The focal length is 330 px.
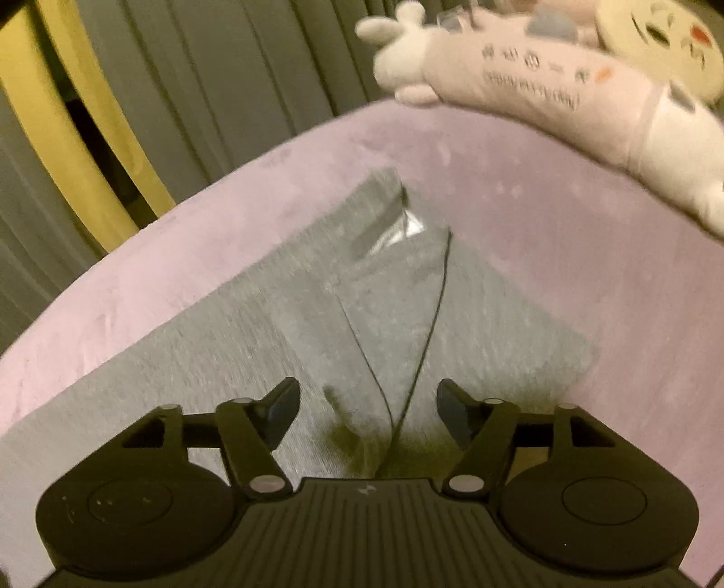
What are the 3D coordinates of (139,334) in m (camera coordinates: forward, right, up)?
(0.284, -0.234, -0.031)

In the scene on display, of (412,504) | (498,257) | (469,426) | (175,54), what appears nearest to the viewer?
(412,504)

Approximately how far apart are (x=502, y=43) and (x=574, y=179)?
222 mm

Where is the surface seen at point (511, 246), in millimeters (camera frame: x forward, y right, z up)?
(249, 113, 45)

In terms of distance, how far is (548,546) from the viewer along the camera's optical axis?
3.7 cm

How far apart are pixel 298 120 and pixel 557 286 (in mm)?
1145

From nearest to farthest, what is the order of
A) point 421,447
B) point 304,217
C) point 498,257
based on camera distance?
point 421,447, point 498,257, point 304,217

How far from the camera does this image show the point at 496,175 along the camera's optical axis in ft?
1.005

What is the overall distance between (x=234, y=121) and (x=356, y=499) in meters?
1.231

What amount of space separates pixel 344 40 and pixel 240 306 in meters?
1.126

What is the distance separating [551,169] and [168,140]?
1.146 metres

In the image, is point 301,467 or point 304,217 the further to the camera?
point 304,217

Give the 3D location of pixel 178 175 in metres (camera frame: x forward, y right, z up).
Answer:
(0.999, -0.677, 0.455)

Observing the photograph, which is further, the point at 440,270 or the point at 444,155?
the point at 444,155

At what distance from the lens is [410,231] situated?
0.282 m

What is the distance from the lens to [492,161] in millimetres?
322

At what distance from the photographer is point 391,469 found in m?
0.173

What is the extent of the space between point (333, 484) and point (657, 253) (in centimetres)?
31.7

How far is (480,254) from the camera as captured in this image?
0.250m

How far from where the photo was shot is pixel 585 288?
0.215m

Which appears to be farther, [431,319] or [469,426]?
[431,319]

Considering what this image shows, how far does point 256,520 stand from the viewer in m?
0.045

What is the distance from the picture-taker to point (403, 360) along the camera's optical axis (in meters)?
0.212
